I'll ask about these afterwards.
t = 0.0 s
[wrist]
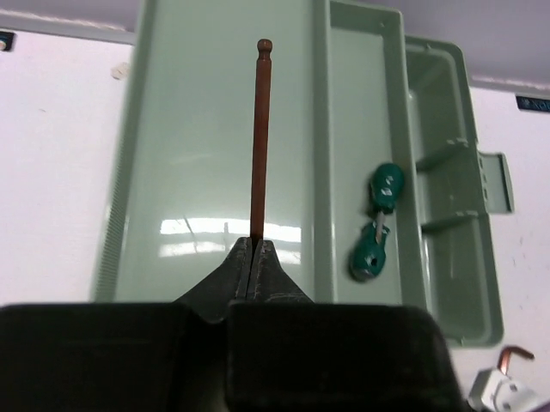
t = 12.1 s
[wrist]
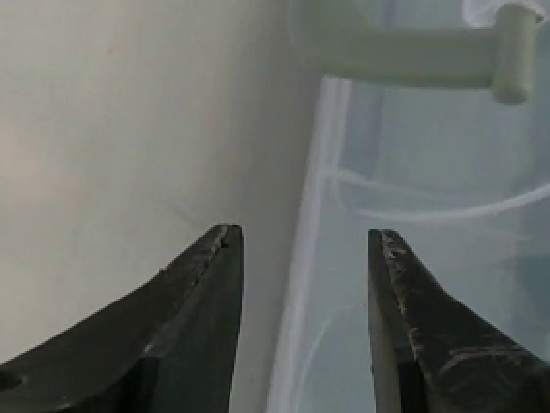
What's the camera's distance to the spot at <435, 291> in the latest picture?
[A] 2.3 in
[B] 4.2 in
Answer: B
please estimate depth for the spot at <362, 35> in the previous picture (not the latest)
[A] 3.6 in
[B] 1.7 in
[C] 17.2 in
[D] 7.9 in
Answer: C
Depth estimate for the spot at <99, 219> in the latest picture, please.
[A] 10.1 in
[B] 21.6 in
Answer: A
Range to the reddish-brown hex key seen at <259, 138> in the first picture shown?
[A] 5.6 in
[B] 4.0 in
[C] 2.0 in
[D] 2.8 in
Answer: A
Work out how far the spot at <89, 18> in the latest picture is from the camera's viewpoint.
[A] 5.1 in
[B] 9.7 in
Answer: B
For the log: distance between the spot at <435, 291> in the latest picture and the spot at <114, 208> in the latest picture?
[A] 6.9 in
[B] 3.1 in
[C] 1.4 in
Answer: A
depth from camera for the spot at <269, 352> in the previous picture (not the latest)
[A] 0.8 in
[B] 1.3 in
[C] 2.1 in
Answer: B
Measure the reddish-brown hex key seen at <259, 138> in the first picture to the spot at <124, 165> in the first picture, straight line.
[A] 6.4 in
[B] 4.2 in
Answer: A
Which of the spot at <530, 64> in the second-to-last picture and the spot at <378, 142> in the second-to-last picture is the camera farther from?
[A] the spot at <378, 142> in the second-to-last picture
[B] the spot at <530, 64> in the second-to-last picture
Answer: B
